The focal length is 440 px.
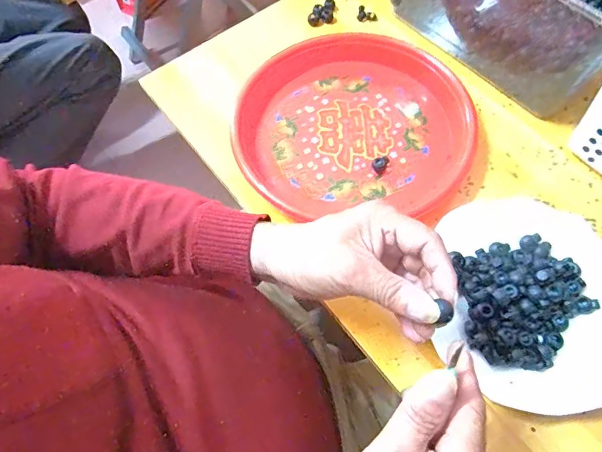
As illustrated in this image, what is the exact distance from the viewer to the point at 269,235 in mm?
317

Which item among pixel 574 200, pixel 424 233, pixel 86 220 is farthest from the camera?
pixel 574 200

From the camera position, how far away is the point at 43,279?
9.69 inches

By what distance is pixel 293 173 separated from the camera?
47.2 centimetres

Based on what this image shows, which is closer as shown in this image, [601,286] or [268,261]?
[268,261]

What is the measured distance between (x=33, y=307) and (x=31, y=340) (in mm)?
19

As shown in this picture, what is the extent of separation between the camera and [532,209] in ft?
1.393

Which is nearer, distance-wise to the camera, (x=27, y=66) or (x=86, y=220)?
(x=86, y=220)

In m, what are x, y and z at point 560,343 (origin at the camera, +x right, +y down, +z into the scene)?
(0.219, 0.099, 0.370)

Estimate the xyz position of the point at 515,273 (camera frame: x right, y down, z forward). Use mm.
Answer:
(189, 42, 387)

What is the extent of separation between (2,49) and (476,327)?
856 millimetres

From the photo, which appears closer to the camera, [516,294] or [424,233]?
[424,233]

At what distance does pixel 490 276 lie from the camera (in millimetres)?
393

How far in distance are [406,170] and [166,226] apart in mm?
259

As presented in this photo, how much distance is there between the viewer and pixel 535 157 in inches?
18.42

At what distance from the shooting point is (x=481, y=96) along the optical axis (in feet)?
1.647

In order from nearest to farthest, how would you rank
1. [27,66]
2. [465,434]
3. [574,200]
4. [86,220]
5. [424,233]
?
[465,434] < [424,233] < [86,220] < [574,200] < [27,66]

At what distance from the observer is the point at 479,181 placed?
45.7cm

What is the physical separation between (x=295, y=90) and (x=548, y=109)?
0.288m

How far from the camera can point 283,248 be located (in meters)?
0.310

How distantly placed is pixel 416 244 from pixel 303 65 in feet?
1.051

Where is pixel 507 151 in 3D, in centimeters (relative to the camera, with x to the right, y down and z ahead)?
(22.4, -8.0, 47.4)

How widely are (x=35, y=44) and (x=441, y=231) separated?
0.785 meters
